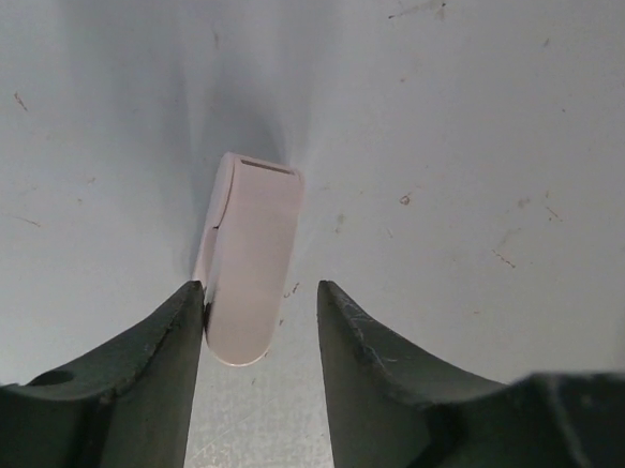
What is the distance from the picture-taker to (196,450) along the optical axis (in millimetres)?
204

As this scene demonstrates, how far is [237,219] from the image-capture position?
14.3cm

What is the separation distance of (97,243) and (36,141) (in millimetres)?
41

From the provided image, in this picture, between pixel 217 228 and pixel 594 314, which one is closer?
pixel 217 228

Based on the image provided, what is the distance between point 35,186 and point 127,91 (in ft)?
0.153

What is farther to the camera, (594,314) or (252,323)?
(594,314)

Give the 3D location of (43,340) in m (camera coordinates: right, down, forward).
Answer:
(-0.105, 0.041, 0.169)

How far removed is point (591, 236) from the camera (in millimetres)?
223

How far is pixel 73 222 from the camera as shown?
159 millimetres

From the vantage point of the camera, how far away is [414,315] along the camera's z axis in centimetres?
21.1

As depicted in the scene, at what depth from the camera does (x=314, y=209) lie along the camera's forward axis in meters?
0.183

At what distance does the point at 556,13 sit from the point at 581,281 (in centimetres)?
12.1

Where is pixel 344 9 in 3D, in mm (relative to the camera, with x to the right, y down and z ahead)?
(11, -79, 163)

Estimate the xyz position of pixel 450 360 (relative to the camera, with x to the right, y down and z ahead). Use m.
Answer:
(0.064, 0.060, 0.225)

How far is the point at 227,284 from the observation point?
144mm

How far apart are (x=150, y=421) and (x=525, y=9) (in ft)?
0.625

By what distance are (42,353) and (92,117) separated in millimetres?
95

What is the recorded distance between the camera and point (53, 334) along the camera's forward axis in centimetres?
16.9

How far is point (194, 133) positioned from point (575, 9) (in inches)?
6.04

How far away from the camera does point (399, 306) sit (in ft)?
0.681

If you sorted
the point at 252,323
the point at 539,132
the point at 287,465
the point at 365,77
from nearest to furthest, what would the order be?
the point at 252,323 → the point at 365,77 → the point at 539,132 → the point at 287,465

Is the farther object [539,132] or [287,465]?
[287,465]

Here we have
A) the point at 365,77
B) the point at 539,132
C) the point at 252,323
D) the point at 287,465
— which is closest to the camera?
the point at 252,323
